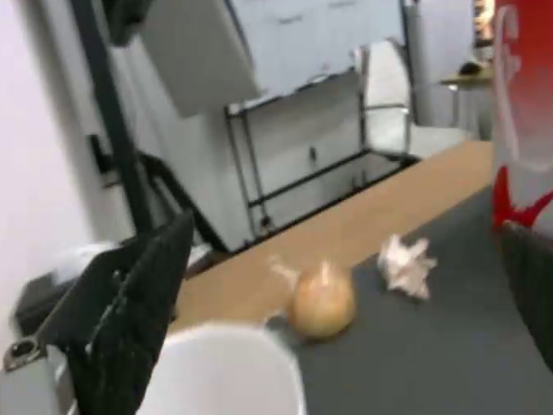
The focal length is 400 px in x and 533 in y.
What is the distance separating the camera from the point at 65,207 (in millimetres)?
663

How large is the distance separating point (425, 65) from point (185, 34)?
7.936ft

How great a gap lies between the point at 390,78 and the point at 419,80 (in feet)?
2.918

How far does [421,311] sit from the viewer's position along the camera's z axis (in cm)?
45.2

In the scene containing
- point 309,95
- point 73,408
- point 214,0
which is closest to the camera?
point 73,408

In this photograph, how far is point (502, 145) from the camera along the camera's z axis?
491 mm

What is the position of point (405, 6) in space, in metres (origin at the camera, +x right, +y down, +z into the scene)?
(1.143, -1.326, 3.454)

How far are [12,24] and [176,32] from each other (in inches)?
45.84

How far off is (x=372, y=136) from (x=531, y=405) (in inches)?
89.51

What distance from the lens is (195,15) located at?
165.4 centimetres

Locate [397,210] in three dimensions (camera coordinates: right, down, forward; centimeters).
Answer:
(22.8, 0.4, 72.7)

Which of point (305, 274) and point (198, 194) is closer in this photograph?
point (305, 274)

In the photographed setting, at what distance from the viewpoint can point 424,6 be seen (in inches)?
131.30

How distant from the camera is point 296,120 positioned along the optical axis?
126.14 inches

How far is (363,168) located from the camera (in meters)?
3.381

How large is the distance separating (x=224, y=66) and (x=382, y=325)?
4.762 ft

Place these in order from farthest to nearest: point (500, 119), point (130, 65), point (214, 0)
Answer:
point (130, 65)
point (214, 0)
point (500, 119)

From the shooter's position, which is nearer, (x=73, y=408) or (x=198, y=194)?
(x=73, y=408)

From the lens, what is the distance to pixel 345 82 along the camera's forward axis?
3.342 m

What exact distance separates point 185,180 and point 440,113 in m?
2.197

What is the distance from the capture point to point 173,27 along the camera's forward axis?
5.622 ft

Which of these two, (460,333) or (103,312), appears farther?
(460,333)

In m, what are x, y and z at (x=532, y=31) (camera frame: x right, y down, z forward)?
(0.262, -0.136, 0.387)
